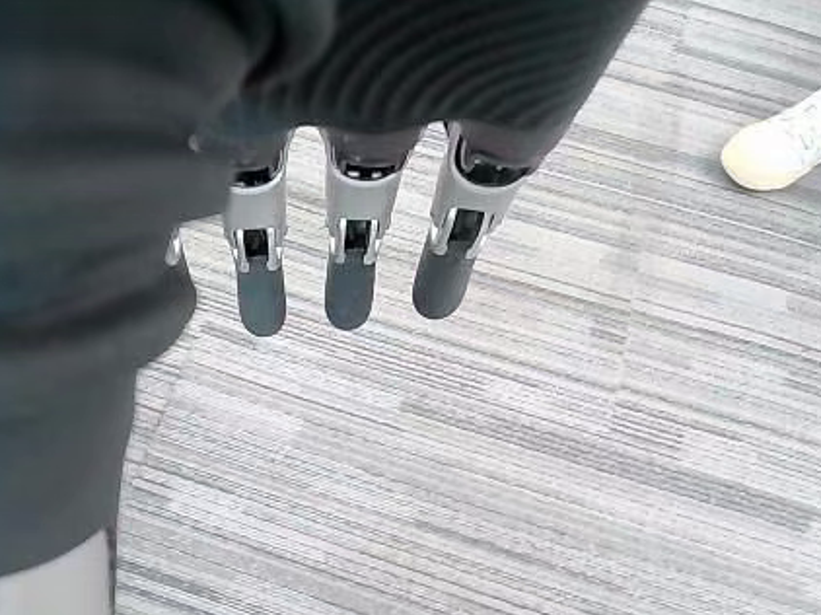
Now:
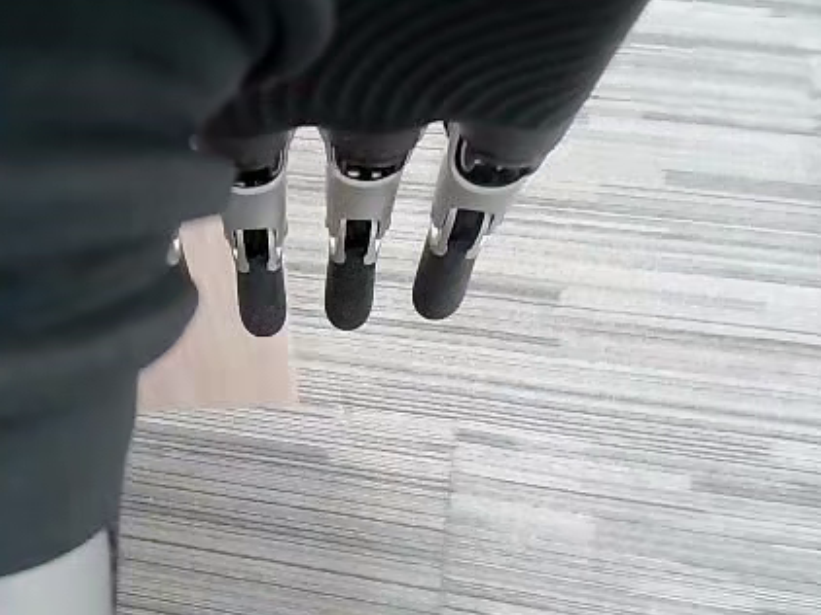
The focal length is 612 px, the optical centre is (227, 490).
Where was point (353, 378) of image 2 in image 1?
hidden
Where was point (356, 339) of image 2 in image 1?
hidden
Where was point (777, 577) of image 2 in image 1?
[438, 502]
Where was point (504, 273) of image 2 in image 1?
[293, 187]
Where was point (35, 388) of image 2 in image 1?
on the gripper
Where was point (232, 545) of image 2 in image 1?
out of view
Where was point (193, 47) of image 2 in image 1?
on the gripper
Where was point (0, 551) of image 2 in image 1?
on the gripper
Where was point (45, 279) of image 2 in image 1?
on the gripper
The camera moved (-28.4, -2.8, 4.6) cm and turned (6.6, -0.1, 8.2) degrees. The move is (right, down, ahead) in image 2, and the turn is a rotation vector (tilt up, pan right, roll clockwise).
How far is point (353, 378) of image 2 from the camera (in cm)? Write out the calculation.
Match in image 1: hidden, so can't triangulate
Estimated depth ~ 65.6 cm
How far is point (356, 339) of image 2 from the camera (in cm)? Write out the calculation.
Match in image 1: hidden, so can't triangulate
Estimated depth ~ 67.6 cm
